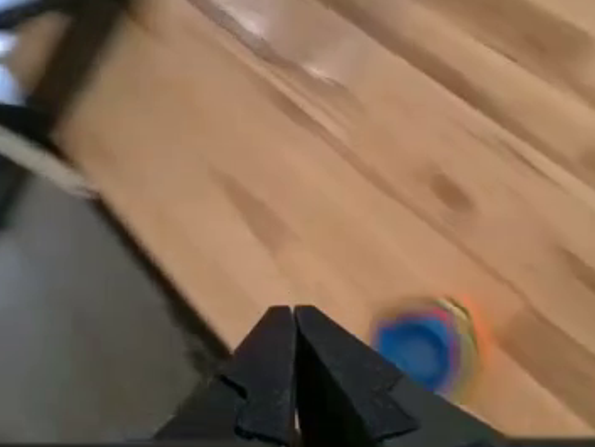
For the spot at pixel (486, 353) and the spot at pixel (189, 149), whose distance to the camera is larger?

the spot at pixel (189, 149)

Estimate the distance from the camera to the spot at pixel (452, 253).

46.3 centimetres

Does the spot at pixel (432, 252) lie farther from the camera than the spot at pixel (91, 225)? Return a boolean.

false

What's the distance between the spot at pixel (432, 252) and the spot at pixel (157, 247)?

30.2 centimetres

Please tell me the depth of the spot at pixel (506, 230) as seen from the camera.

44.7 centimetres

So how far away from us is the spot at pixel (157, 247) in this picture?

60.5 centimetres

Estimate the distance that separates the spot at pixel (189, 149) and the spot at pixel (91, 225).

18.6 centimetres

